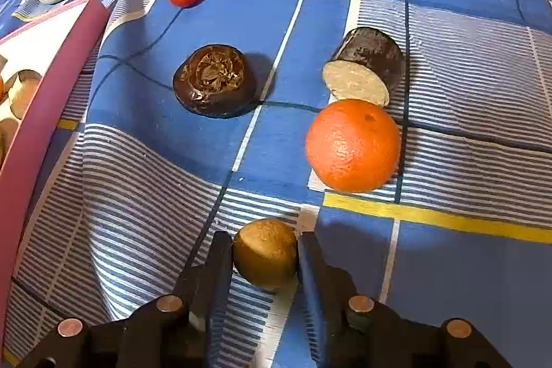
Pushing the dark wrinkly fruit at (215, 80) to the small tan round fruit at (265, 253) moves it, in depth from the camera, closer
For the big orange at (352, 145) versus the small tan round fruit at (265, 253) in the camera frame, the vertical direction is up.
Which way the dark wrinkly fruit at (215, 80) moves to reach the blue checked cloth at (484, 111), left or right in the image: right.
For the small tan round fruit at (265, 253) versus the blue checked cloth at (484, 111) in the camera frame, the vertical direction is down.
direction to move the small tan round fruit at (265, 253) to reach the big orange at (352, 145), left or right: right
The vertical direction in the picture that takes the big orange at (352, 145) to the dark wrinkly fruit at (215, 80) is up.
